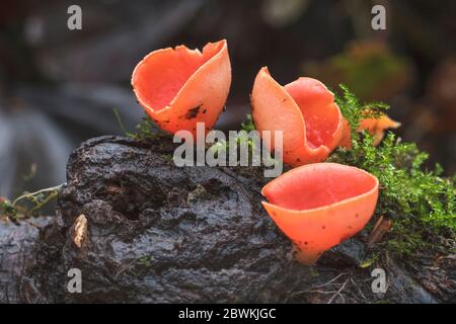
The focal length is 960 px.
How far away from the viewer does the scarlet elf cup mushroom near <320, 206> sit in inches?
From the viewpoint of this photo, the scarlet elf cup mushroom near <320, 206> is 11.8 in away.
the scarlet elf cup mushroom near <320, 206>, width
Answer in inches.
The span of the scarlet elf cup mushroom near <320, 206> from edge to edge is 1.3 in.
